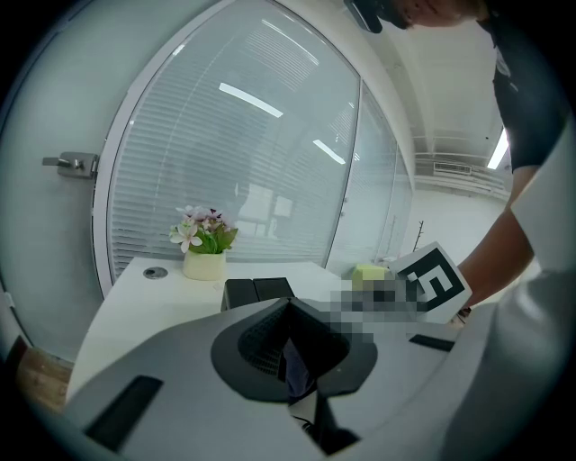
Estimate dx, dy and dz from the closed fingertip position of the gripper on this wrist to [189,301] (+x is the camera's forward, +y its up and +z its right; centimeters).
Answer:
(13.0, -9.7, -22.3)

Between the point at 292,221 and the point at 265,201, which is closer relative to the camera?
the point at 265,201

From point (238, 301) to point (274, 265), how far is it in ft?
1.387

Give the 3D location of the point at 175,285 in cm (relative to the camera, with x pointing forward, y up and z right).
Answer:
(26.4, -13.2, -27.7)

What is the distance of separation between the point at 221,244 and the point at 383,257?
2.095 meters

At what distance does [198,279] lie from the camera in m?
0.322

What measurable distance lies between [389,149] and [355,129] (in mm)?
803

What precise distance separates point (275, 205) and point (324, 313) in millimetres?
532

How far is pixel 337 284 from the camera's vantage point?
1.770 feet

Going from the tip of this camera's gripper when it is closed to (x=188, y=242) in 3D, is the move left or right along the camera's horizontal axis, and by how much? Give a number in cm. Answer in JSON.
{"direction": "left", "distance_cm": 23.5}

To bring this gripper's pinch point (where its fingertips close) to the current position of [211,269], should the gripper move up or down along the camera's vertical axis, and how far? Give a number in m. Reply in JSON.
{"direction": "down", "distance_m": 0.049}

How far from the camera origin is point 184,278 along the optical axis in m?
0.306

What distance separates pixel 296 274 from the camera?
557 millimetres

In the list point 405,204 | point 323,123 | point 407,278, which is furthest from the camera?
point 405,204

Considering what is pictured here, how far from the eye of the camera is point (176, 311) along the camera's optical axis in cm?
19.9

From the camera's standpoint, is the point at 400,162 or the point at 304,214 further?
the point at 400,162

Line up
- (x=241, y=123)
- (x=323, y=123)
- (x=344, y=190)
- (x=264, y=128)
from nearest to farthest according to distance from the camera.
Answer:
1. (x=241, y=123)
2. (x=264, y=128)
3. (x=323, y=123)
4. (x=344, y=190)

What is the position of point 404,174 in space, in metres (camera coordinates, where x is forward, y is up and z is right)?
(1.691, 0.936, 1.871)

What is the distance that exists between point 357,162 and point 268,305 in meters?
1.048

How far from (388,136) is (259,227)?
1719 millimetres

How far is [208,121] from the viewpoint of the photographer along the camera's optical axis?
345 mm

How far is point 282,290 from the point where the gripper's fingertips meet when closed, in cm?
14.0

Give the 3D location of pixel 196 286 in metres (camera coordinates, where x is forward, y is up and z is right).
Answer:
(0.296, -0.139, -0.234)

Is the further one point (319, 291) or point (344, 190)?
point (344, 190)

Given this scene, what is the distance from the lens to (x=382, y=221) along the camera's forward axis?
1.337 m

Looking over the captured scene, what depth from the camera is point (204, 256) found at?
323 millimetres

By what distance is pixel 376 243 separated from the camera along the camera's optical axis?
137.1 cm
